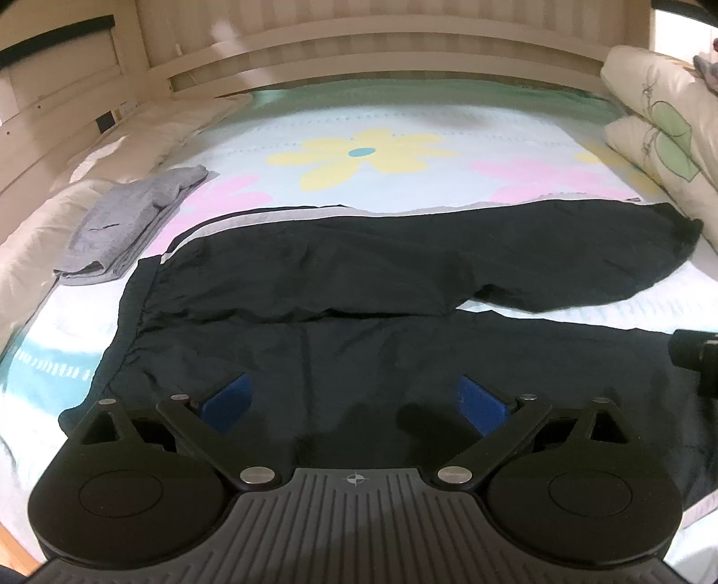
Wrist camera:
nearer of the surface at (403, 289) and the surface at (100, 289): The surface at (403, 289)
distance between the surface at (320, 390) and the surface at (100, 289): 38.5 centimetres
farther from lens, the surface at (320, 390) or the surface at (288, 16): The surface at (288, 16)
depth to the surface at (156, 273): 35.8 centimetres
